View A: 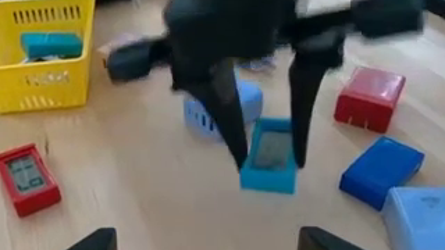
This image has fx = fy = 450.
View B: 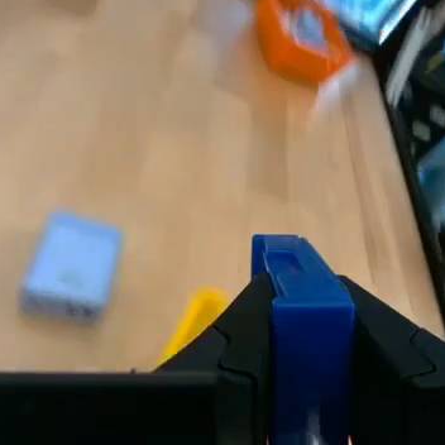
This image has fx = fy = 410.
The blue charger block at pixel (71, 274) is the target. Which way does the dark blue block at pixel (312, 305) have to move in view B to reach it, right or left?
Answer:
left
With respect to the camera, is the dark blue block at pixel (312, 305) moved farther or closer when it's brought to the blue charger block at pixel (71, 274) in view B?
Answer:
farther
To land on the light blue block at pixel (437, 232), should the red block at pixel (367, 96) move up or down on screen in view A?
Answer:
down
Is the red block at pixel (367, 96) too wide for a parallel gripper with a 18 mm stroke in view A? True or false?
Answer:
true
